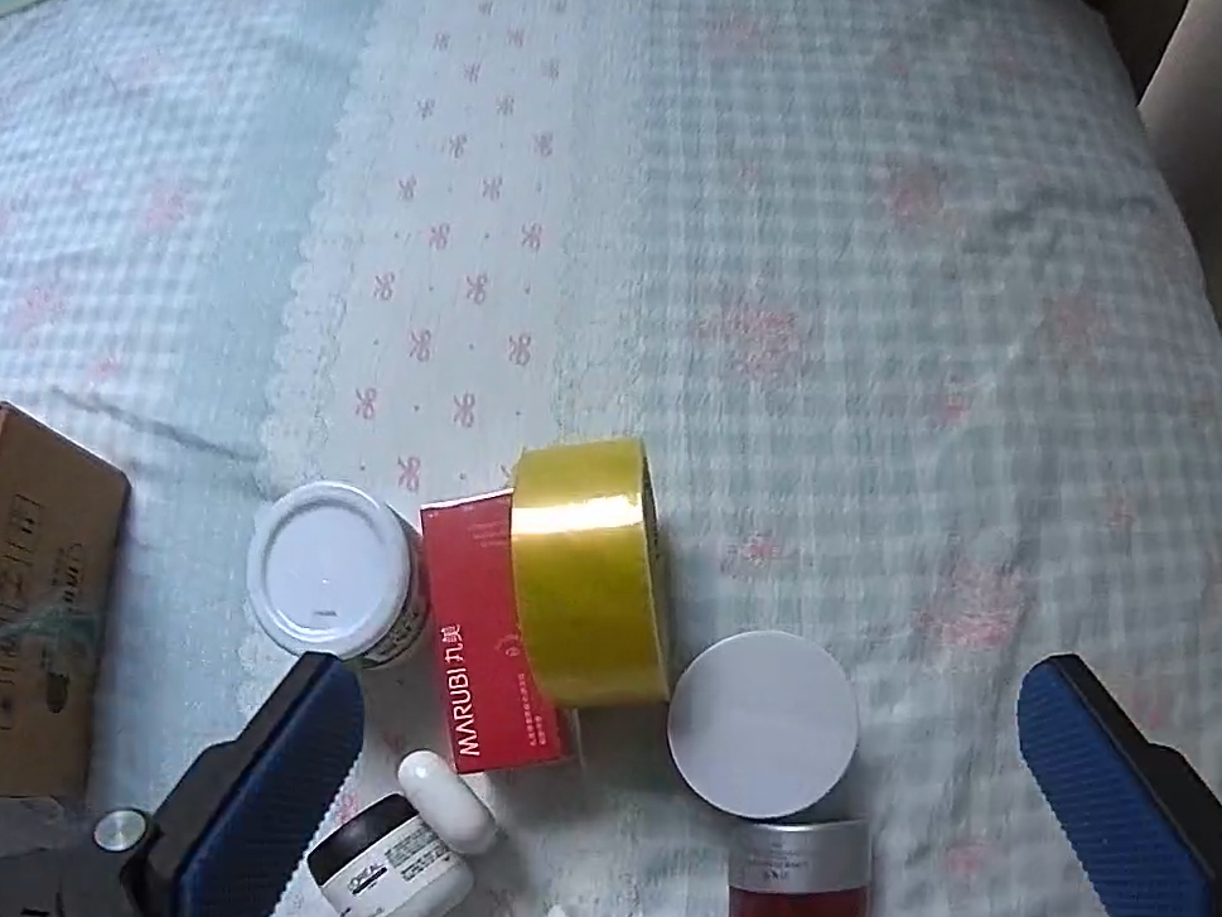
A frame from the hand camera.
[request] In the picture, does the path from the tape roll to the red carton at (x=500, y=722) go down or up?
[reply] down
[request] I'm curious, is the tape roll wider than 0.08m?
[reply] no
